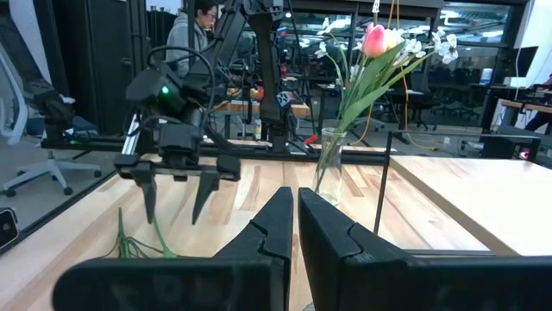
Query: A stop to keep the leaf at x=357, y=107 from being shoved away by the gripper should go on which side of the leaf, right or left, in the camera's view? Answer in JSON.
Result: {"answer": "right"}
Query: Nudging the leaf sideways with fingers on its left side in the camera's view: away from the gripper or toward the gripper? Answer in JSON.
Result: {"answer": "away from the gripper"}
